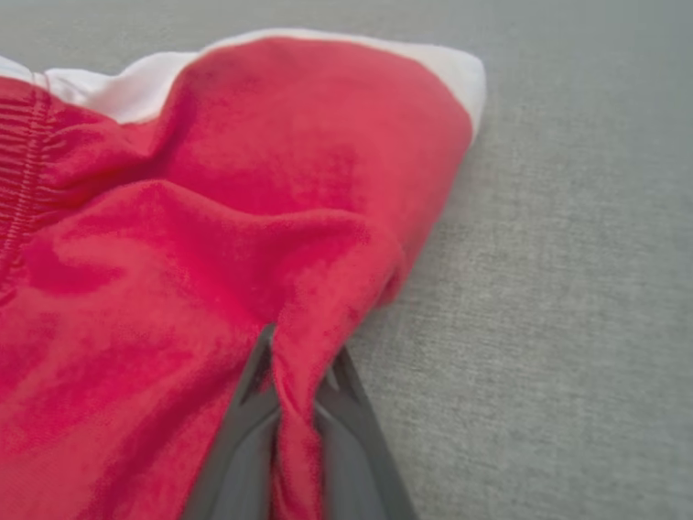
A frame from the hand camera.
So how far away from us is the table near (623, 250) in this picture? I need it in cm.
12.6 cm

Find the distance between the table near (623, 250) and the red shorts near (147, 231). I need it in cm.
12.9 cm

Distance of the point at (625, 431) relative to the point at (103, 440)? I need it in cm.
11.3 cm

Is the camera closer to the point at (330, 276) than to the red shorts near (147, 231)?
yes

Find the distance between the point at (404, 418) and the camera. I need it in cm.
10.4 cm

Please determine how far apart the point at (66, 420) and the point at (404, 418) are. I need it in cm.
8.1 cm

